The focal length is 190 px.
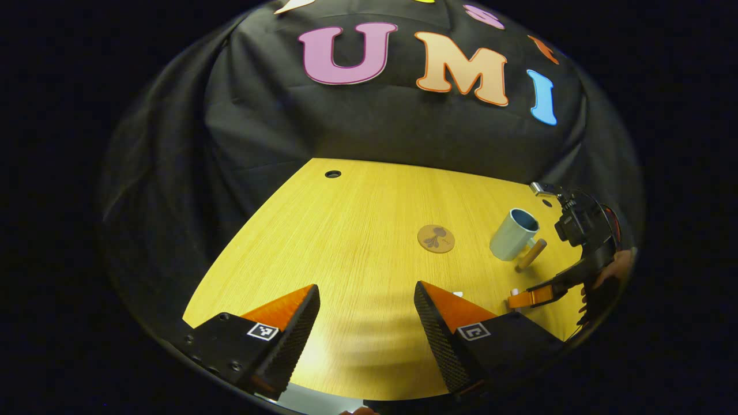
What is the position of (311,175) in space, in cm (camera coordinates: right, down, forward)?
(-18.9, -13.6, 56.4)

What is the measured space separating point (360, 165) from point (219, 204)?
0.593 m

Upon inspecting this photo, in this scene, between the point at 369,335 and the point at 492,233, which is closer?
the point at 369,335

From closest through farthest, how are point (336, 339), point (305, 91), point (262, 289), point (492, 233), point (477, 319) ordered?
point (477, 319) → point (336, 339) → point (262, 289) → point (492, 233) → point (305, 91)

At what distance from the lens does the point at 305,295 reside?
11.8 centimetres

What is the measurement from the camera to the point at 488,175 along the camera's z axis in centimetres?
62.2

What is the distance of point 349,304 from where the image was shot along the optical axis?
24.9 centimetres

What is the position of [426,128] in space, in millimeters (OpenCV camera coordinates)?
(191, -317, 536)

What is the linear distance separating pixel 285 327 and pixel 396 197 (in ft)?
1.460

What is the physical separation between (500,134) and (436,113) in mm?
258

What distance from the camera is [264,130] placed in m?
0.521

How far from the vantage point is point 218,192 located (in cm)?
54.4

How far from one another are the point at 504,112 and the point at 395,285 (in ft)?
2.276

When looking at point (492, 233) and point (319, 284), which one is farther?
point (492, 233)

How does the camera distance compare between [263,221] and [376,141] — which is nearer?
[263,221]

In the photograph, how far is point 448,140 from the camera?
0.552 m

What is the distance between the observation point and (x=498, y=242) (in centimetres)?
30.8

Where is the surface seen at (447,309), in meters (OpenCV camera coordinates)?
(0.051, 0.072, 0.098)

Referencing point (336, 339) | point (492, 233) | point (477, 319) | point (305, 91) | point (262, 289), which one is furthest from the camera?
point (305, 91)

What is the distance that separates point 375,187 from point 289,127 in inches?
15.87

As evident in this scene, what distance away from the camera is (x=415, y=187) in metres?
0.535

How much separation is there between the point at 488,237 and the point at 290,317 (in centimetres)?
42.9

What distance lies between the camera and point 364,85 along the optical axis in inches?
17.49
